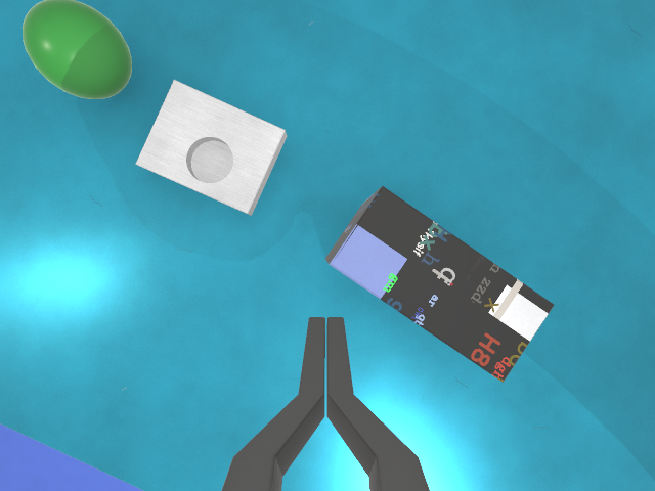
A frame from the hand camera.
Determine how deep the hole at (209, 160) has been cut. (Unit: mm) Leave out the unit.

6

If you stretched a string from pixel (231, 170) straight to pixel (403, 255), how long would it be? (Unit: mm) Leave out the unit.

104

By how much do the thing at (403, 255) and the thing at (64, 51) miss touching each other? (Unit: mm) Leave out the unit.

139

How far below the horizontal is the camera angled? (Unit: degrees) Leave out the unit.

88

